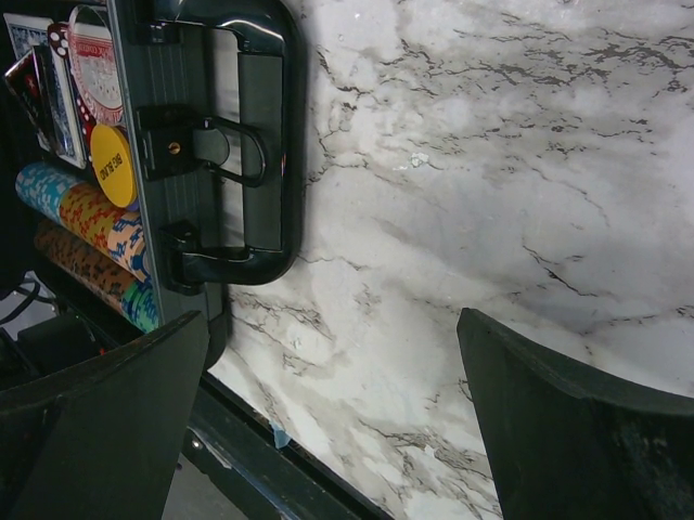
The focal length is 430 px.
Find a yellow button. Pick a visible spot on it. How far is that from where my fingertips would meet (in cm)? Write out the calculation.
Where the fingertips would meet: at (332, 318), depth ≈ 14.9 cm
Yellow button: at (112, 159), depth ≈ 24.1 cm
Ahead = object depth − fingertip depth = 24.1 − 14.9 = 9.2 cm
Right of the fingertips ≈ -12.9 cm
Down from the fingertips ≈ -7.8 cm
Distance = √(ahead² + right² + down²) = √(9.2² + (-12.9)² + (-7.8)²) = 17.7 cm
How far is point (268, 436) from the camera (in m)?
0.326
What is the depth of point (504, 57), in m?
0.133
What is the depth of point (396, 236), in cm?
18.3
